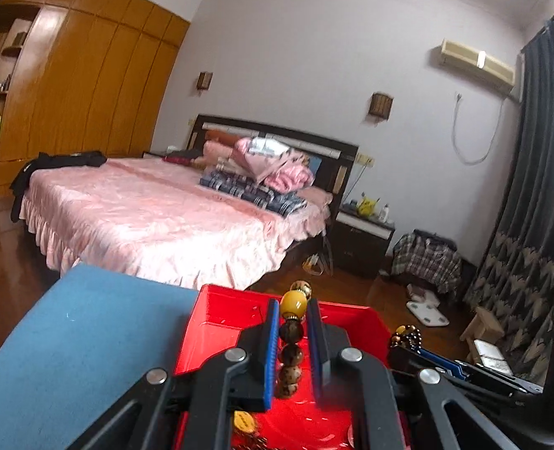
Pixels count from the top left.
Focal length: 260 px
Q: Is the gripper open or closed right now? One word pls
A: Closed
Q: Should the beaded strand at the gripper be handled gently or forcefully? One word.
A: Gently
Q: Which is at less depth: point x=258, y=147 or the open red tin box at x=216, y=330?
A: the open red tin box at x=216, y=330
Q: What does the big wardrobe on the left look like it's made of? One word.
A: Wood
